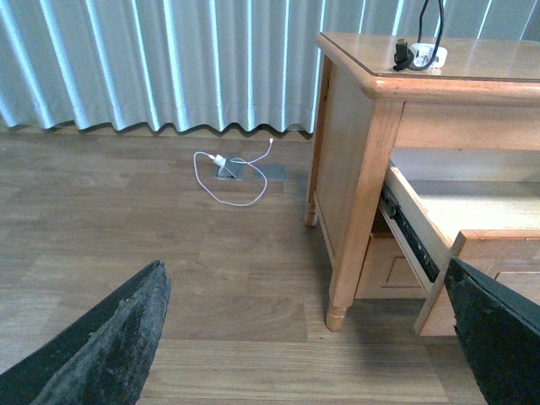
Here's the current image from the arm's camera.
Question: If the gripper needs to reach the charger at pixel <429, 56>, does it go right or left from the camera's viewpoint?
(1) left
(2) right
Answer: 2

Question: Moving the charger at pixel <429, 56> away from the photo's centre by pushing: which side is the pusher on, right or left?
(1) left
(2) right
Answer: 1

